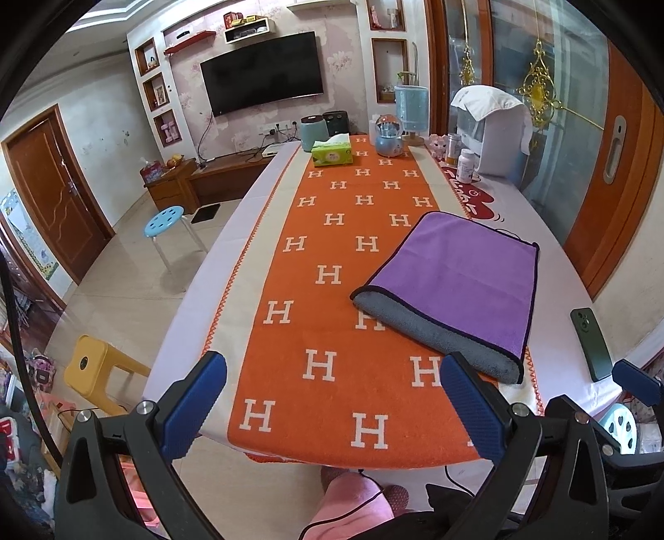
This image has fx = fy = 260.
In this image, the depth of the orange H-patterned runner at pixel x=332, y=291 is roughly 435 millimetres.
Measured from the camera, pixel x=274, y=275 is 478 millimetres away.
Straight-line distance, the orange H-patterned runner at pixel x=332, y=291 to the purple towel at pixel x=465, y=278: 240 millimetres.
As the crow flies, the snow globe at pixel x=388, y=135 to pixel x=549, y=298 is 712 millimetres.
